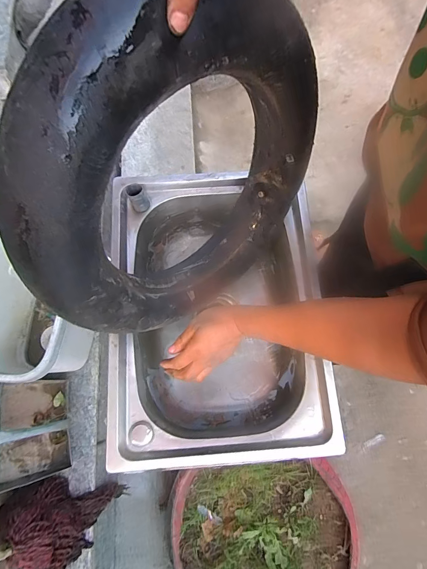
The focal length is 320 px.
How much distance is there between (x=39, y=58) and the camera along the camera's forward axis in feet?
0.82

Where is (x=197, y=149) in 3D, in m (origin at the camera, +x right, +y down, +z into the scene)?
(-0.074, -0.629, 1.545)

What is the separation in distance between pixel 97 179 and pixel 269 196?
31.8 cm

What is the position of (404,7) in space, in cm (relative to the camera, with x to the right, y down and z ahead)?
(104.2, -150.7, 178.3)

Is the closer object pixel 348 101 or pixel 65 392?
pixel 65 392

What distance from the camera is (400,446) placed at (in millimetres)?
1128

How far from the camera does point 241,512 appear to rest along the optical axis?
0.96 metres

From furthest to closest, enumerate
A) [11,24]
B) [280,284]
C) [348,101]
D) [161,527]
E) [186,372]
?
[348,101] → [11,24] → [161,527] → [280,284] → [186,372]

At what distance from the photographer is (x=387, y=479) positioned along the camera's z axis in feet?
3.60

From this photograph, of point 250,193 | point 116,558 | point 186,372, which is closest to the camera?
point 186,372

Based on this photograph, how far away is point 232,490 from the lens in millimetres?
984

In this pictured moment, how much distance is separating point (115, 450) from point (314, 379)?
34.4 cm

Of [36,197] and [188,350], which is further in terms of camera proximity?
[188,350]

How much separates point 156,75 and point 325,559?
121.4cm

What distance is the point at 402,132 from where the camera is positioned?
30.5 centimetres

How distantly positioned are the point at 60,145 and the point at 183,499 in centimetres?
99.7

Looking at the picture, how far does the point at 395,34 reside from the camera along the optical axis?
170.2cm

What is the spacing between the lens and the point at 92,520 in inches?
33.69

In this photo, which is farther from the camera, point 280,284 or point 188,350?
point 280,284

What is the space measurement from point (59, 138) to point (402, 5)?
237.0 centimetres

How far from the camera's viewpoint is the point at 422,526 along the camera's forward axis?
103.7 centimetres

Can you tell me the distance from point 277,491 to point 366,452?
0.37 m

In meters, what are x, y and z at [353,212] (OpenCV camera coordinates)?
(0.311, -0.158, 0.711)
